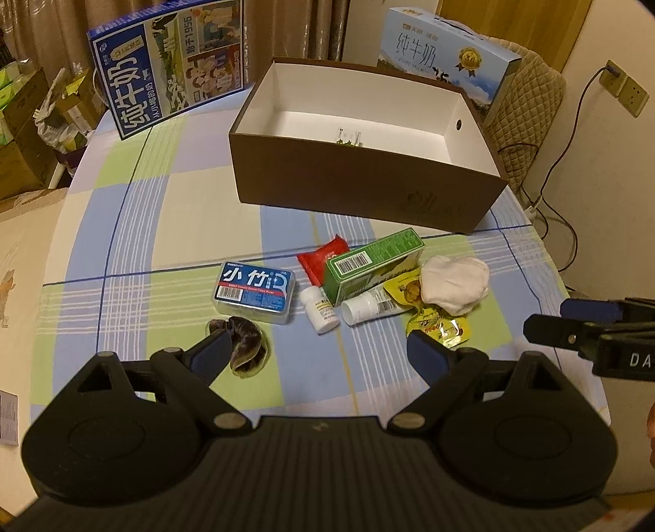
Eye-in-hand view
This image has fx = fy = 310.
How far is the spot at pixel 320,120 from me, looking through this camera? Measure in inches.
20.5 in.

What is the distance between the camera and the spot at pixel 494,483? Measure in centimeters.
3.7 cm.

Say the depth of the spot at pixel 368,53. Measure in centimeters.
98.4 cm.

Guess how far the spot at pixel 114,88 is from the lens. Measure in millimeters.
368 mm.

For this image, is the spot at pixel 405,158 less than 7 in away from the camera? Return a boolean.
False

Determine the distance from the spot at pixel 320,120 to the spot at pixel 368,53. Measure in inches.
29.2 in.

